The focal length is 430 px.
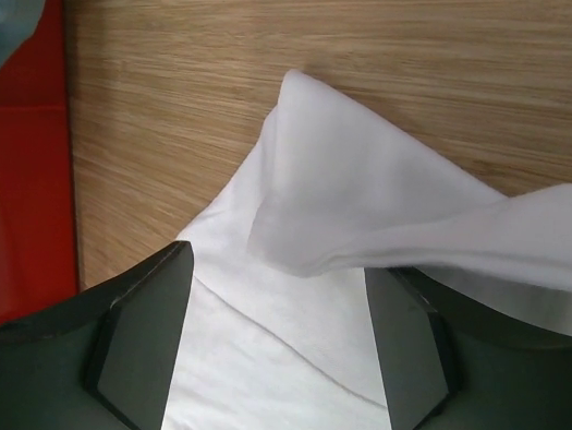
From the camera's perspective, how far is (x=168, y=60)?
20.6 cm

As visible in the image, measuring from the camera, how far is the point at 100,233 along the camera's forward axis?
0.947 feet

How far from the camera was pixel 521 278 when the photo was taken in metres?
0.12

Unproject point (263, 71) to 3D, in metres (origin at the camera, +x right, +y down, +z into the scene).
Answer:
(-0.009, -0.058, 0.169)

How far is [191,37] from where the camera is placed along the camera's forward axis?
19.3 cm

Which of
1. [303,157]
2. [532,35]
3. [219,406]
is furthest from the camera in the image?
[219,406]

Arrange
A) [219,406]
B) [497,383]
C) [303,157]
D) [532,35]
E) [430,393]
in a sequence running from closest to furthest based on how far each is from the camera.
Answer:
1. [497,383]
2. [430,393]
3. [532,35]
4. [303,157]
5. [219,406]

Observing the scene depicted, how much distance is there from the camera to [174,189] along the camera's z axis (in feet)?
0.73

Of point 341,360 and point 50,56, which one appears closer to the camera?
point 341,360

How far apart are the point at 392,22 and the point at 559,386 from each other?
0.375 ft

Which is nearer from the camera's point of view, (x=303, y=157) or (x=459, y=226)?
(x=459, y=226)

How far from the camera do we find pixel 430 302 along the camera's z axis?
0.294ft

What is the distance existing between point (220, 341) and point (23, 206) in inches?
6.32

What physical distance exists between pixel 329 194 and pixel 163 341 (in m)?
0.07

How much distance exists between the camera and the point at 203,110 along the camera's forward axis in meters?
0.20

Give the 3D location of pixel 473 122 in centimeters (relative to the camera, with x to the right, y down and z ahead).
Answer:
(5.4, -2.7, 12.2)

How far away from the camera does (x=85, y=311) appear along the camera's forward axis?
82mm

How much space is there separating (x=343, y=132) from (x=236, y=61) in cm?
6.3

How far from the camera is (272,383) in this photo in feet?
0.66

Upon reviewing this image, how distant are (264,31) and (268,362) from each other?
0.15 meters

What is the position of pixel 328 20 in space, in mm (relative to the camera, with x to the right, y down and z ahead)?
(15, -68, 146)

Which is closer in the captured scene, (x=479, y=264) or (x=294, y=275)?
(x=479, y=264)
